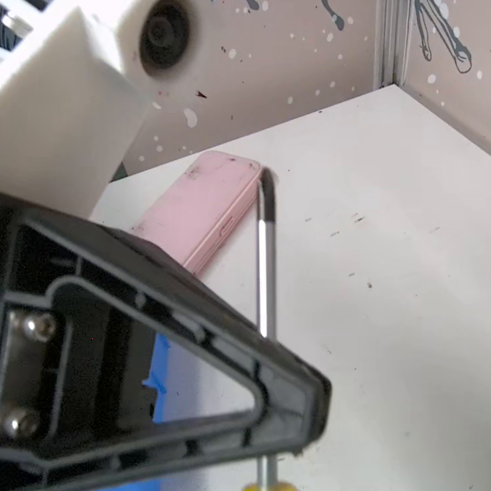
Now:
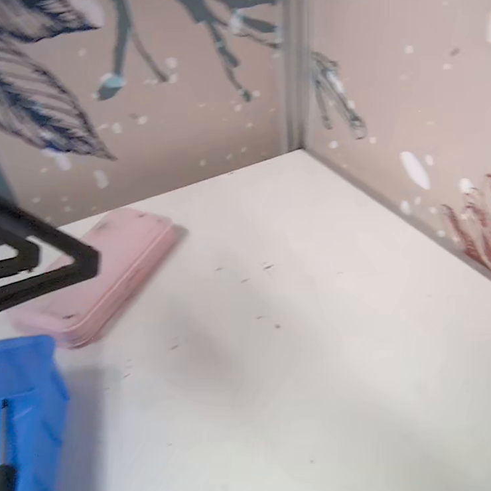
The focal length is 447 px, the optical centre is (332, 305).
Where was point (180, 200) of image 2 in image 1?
[268, 142]
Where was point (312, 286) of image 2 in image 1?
[406, 243]
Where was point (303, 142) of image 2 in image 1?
[397, 76]
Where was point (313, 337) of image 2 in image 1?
[408, 300]
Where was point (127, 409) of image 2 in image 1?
hidden
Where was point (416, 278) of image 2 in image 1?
out of view
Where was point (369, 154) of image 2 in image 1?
[473, 92]
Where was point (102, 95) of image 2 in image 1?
hidden
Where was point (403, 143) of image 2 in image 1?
out of view
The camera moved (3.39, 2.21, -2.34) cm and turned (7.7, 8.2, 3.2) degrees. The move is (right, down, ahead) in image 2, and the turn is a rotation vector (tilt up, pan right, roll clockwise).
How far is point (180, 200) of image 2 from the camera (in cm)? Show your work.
Same point in image 1: (268, 142)
Lens distortion: small, but non-square pixels can throw off triangulation
Depth by eye ≈ 66.7 cm
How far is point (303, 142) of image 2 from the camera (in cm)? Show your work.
Same point in image 1: (397, 76)
Lens distortion: small, but non-square pixels can throw off triangulation
Depth by eye ≈ 84.2 cm
